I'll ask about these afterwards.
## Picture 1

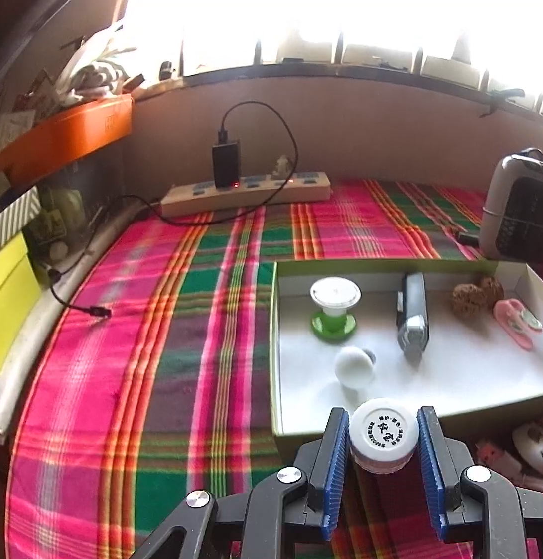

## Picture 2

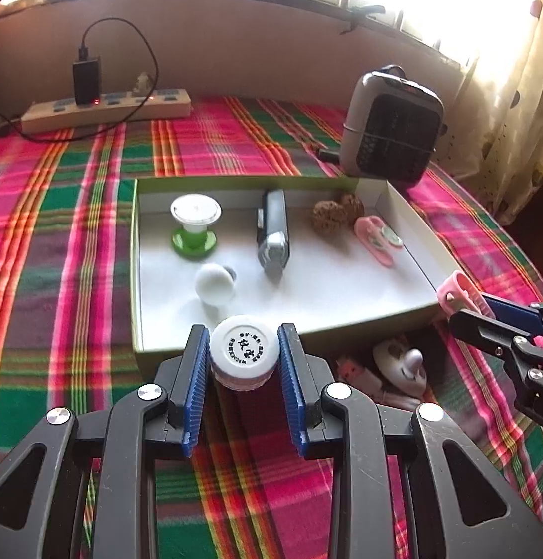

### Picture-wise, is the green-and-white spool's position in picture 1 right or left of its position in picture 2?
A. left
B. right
B.

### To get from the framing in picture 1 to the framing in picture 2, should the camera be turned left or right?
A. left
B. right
B.

